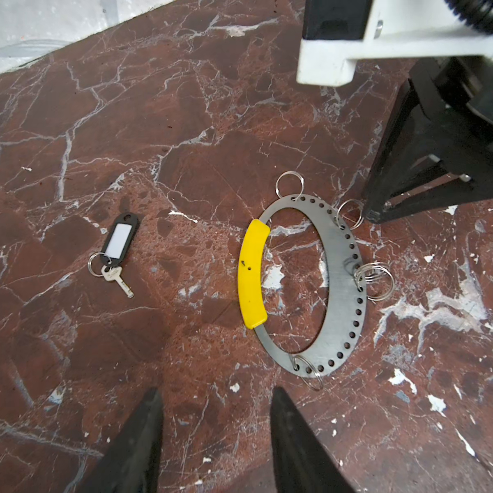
If the arm picks up objects in order from the left of the image to the right, which does it grab first, the black-fob key seen at column 127, row 223 or the yellow segment?
Answer:
the black-fob key
From the camera's view, if a tape measure were pulled out from the black-fob key seen at column 127, row 223 to reach the gripper, which way would it extend, left or right?
Answer:
right
